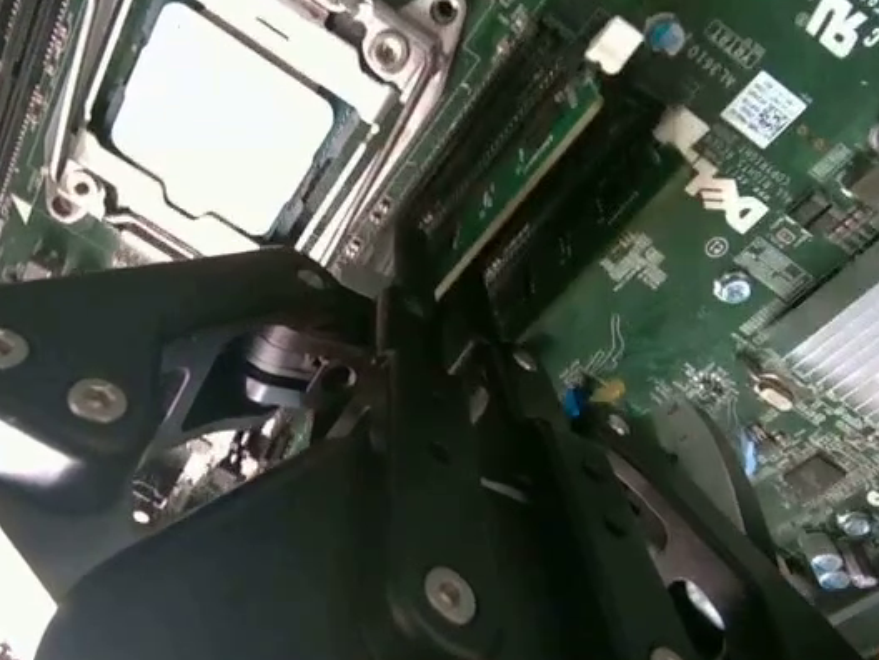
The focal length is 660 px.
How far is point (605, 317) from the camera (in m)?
0.167
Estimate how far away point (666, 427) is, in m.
0.145
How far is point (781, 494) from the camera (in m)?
0.186
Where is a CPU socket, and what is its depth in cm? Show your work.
Location: (248, 95)
Edges: (75, 46), (406, 148)
Size in the image = sqrt((406 - 75)^2 + (148 - 46)^2) = 346 px
Physical size: about 7.8 cm
Distance = focal length * physical size / size in the image = 660 * 7.8 / 346 = 14.9 cm
